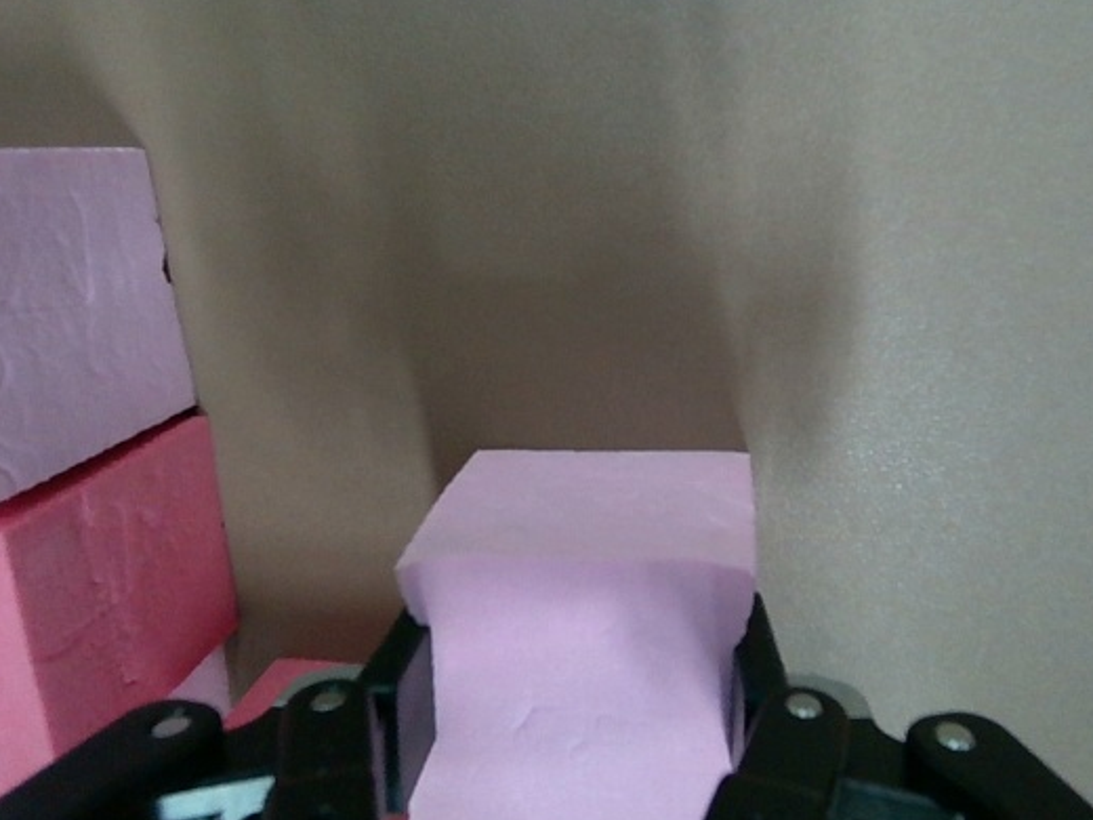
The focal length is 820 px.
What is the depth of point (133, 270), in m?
0.178
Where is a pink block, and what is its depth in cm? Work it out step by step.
Location: (74, 362)
Opposite edges: (76, 150), (76, 463)
Size in pixels = 463 - 150 = 313 px
Actual size ≈ 6.3 cm
Depth = focal length · actual size / size in pixels = 820 · 6.3 / 313 = 16.5 cm
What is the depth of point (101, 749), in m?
0.101
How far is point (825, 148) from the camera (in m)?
0.164
